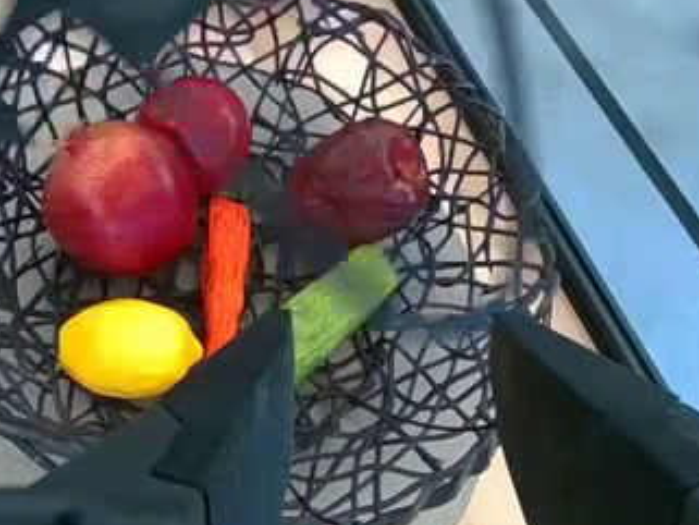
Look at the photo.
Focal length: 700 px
Input: Is it false or true that the green cucumber lies on the side of the carrot opposite the right?
Output: False.
Input: A stop to keep the lemon from being shoved away by the gripper should go on which side of the lemon, left or right, in the camera's view?
Output: Left.
Input: Which half of the picture would contain the lemon, left or right, after a flip that keeps the top and bottom edges where they are?
Output: Right.
Input: Which side of the darker red fruit at (358, 173) needs a block so the carrot can't slide sideways into it, left or right, from the camera's view?
Output: Left.
Input: Which of the darker red fruit at (358, 173) or the carrot survives longer if the picture is cropped downward from its top?
Output: The carrot.
